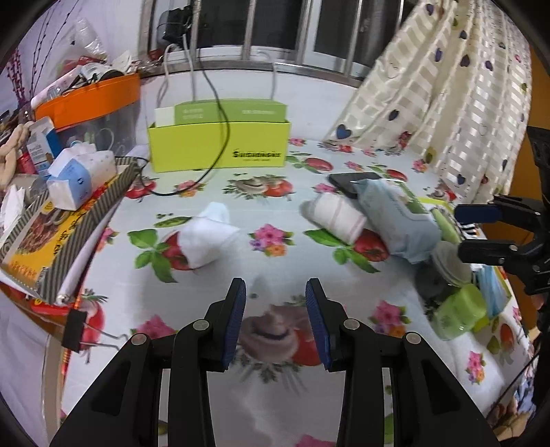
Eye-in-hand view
In this image, the depth of pixel (410, 284) is roughly 9 inches.
In this image, the depth of pixel (148, 188) is roughly 13 inches.
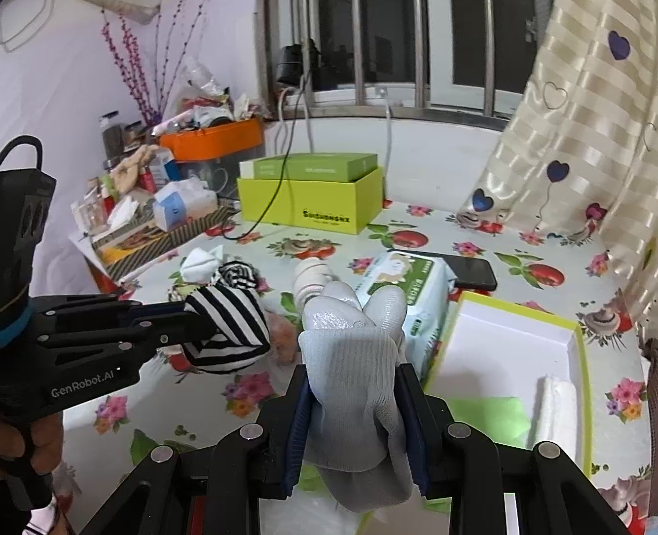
In this image, the depth of pixel (560, 295) is roughly 14 inches.
In this image, the depth of pixel (285, 505) is roughly 7 inches.
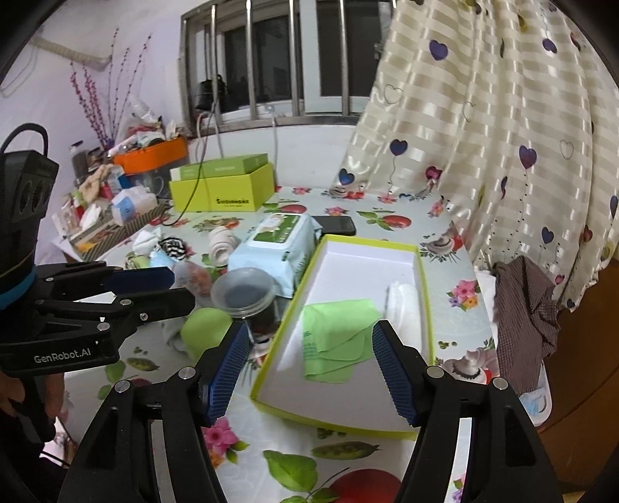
In this image, the depth of pixel (257, 333) is roughly 10 inches.
In this image, the depth of pixel (166, 294) is roughly 5 inches.
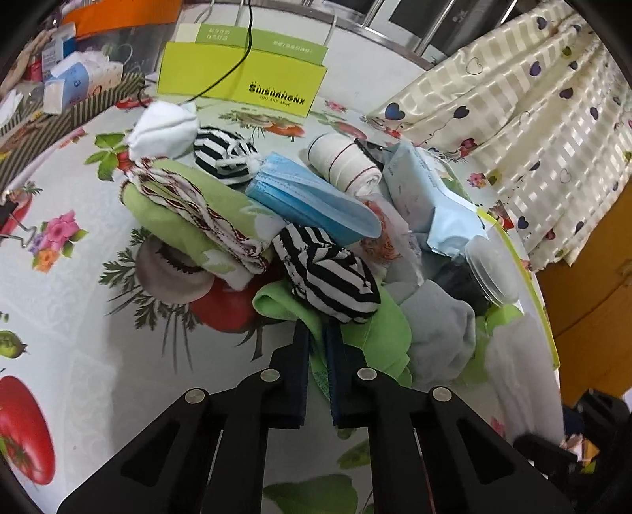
In this image, the depth of pixel (422, 214) is roughly 8 inches.
In this image, the depth of pixel (422, 384) is roughly 5 inches.
